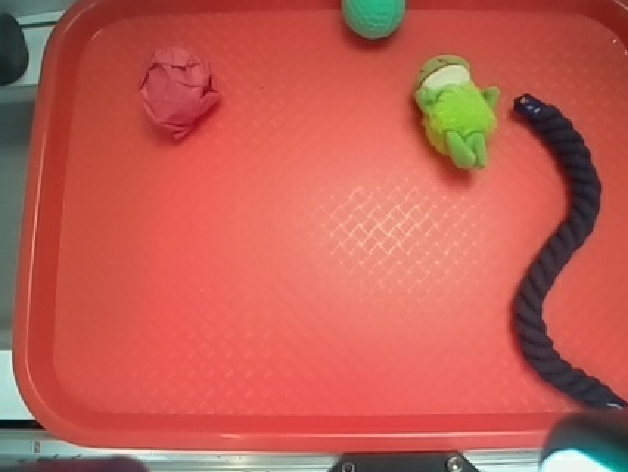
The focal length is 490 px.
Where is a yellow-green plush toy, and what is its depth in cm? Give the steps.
Location: (457, 112)
Endpoints: (444, 155), (466, 62)
Span in the image = sqrt((466 - 444)^2 + (155 - 62)^2) = 96 px
Physical span: about 5.7 cm
Depth = focal length * physical span / span in the image = 490 * 5.7 / 96 = 29.1 cm
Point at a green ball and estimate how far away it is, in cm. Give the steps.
Location: (373, 0)
Endpoints: (342, 3), (406, 3)
Span in the image = 406 - 342 = 64 px
Physical span: about 4.0 cm
Depth = focal length * physical span / span in the image = 490 * 4.0 / 64 = 30.6 cm
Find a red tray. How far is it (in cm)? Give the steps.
Location: (283, 424)
Endpoints: (358, 42), (358, 450)
Span in the image = 450 - 42 = 408 px
Physical span: about 25.8 cm
Depth = focal length * physical span / span in the image = 490 * 25.8 / 408 = 31.0 cm
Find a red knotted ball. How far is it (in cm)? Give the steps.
Location: (176, 90)
Endpoints: (149, 118), (201, 60)
Span in the image = sqrt((201 - 149)^2 + (118 - 60)^2) = 78 px
Physical span: about 4.6 cm
Depth = focal length * physical span / span in the image = 490 * 4.6 / 78 = 28.9 cm
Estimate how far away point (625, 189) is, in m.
0.309
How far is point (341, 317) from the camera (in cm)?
29.7
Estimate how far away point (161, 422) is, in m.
0.282
